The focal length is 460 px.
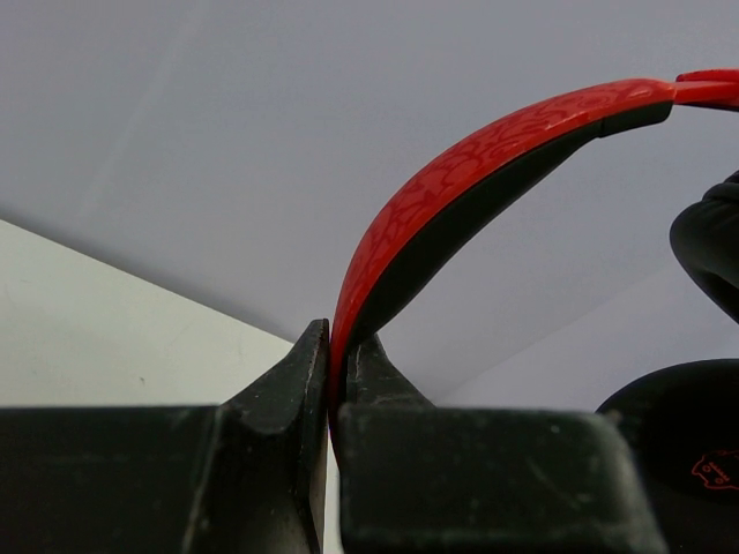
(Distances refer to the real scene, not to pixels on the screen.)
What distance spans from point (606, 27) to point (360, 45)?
0.924 feet

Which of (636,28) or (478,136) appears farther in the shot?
(636,28)

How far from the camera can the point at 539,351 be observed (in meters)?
0.934

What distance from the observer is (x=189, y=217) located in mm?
648

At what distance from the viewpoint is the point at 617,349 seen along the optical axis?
0.819 meters

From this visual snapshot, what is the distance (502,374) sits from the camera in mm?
975

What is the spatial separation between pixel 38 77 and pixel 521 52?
545mm

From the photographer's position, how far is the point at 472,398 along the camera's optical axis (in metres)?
1.006

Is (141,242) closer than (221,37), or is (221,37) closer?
(221,37)

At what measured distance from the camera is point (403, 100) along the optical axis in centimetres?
55.4

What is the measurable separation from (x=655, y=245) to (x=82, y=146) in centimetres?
88.2

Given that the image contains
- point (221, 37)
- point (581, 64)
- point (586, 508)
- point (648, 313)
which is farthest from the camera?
point (648, 313)

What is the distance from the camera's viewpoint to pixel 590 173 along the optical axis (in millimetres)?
653

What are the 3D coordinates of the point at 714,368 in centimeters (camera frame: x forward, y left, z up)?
(16.4, -13.0, -3.2)

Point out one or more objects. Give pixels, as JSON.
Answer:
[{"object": "red band", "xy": [462, 173]}]

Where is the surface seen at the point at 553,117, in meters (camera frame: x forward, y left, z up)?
(0.097, -0.042, 0.036)

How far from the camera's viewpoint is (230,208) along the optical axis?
2.108 feet

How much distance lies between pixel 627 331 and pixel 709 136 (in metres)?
0.351
